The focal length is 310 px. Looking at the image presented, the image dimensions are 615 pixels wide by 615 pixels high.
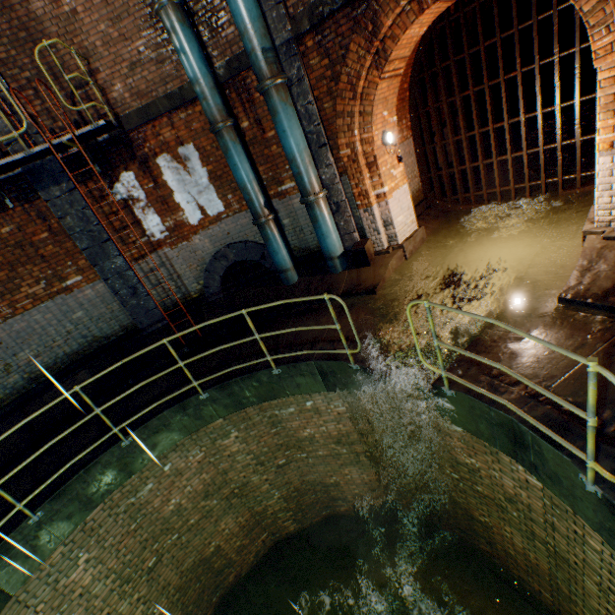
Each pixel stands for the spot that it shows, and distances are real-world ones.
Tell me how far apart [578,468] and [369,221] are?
550cm

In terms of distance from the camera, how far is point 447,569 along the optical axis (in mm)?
7893

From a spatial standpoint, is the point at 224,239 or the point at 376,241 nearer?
the point at 376,241

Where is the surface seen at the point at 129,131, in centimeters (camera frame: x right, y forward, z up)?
(-387, 678, 382)

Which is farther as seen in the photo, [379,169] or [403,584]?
[403,584]

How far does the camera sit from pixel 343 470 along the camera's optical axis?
7.07m

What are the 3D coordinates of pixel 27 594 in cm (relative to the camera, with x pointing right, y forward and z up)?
(-421, 469, -431)

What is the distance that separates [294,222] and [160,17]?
4396mm

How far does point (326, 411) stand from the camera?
6.21 meters

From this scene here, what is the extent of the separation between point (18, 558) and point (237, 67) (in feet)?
29.0

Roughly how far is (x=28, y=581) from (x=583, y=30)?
2335cm

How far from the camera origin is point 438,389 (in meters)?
3.92

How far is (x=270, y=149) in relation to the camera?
6.89 metres

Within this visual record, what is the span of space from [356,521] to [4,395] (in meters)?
8.72

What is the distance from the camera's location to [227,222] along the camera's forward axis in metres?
7.79

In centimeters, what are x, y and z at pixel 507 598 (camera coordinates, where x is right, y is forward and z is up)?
(415, 661, -607)

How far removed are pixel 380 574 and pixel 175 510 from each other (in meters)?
6.77

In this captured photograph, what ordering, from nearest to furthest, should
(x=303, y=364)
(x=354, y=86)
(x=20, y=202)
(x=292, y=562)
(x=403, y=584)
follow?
(x=303, y=364) < (x=354, y=86) < (x=20, y=202) < (x=292, y=562) < (x=403, y=584)

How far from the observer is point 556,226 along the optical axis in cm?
610

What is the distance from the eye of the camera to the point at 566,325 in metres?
3.87

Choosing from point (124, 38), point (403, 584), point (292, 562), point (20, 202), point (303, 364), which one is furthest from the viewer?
point (403, 584)

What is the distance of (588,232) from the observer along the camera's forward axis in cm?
475

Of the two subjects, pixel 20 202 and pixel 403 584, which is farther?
pixel 403 584
